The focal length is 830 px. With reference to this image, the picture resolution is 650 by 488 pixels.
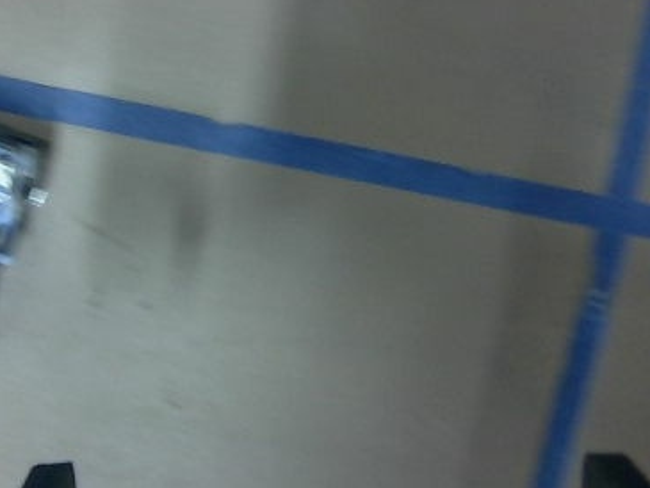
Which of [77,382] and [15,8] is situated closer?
[15,8]

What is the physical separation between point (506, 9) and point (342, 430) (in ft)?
0.444

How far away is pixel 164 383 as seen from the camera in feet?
0.829

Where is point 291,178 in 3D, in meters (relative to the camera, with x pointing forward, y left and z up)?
(0.241, 0.010, 0.019)

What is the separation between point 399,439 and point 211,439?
0.192ft

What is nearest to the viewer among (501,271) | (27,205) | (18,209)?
(18,209)

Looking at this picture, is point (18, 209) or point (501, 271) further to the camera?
point (501, 271)

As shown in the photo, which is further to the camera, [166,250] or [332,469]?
[332,469]

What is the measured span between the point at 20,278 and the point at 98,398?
44mm

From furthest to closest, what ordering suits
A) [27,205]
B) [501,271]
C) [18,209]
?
[501,271] > [27,205] > [18,209]

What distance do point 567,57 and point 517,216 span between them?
0.048 metres

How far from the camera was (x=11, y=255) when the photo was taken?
0.776 feet

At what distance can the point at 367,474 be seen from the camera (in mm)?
267

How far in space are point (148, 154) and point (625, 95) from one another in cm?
14.0

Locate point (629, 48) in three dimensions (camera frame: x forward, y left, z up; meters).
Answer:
(0.243, -0.088, 0.057)

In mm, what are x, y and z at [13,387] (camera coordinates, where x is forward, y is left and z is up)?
(247, 94, -44)

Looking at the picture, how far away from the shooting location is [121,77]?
0.752ft

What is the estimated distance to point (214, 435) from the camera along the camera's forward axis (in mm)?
258

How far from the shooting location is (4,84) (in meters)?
0.226

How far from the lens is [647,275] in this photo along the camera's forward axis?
0.851ft

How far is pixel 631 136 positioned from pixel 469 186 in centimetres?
5.0

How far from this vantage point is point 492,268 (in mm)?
255

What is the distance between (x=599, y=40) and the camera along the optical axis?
24.1cm
